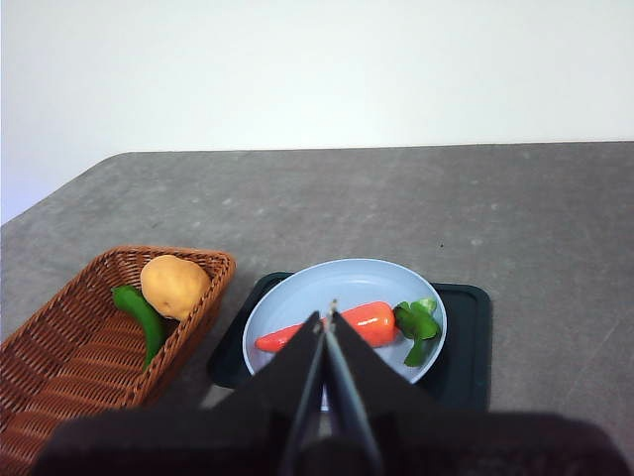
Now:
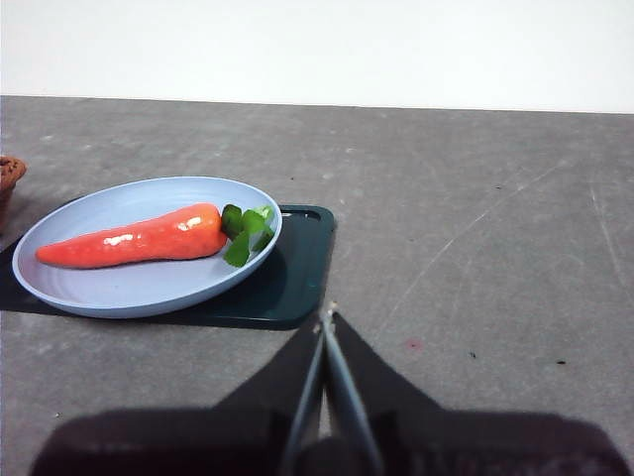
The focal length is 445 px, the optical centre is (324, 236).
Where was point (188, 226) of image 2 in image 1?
[369, 324]
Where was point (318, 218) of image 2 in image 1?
[474, 301]
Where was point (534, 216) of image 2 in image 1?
out of view
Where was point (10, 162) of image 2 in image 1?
[224, 259]
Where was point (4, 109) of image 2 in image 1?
[186, 168]
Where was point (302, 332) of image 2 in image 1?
on the gripper
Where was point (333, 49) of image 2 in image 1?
[471, 93]
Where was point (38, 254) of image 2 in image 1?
[257, 344]
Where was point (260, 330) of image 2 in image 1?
hidden
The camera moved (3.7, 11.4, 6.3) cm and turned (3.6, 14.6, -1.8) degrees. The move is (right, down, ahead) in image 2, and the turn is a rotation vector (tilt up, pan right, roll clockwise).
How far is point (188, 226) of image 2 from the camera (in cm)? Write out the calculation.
In image 1: (369, 324)
Lens distortion: small
Corrected for the turn = (369, 324) rotated by (-3.6, -14.6, 1.8) degrees = (251, 354)
Shift in y = 354 - 226 = 128 px
Pixels from centre = 354 - 236 = 118 px
Depth = (focal length * move down - pixels from centre * move ahead) / shift = (445 * 11.4 - 118 * 6.3) / 128 = (5073 - 743.4) / 128 = 4329.6 / 128 = 33.8 cm
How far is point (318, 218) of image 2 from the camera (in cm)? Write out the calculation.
In image 1: (474, 301)
Lens distortion: small
Corrected for the turn = (474, 301) rotated by (-3.6, -14.6, 1.8) degrees = (354, 329)
Shift in y = 329 - 218 = 111 px
Pixels from centre = 329 - 236 = 93 px
Depth = (focal length * move down - pixels from centre * move ahead) / shift = (445 * 11.4 - 93 * 6.3) / 111 = (5073 - 585.9) / 111 = 4487.1 / 111 = 40.4 cm
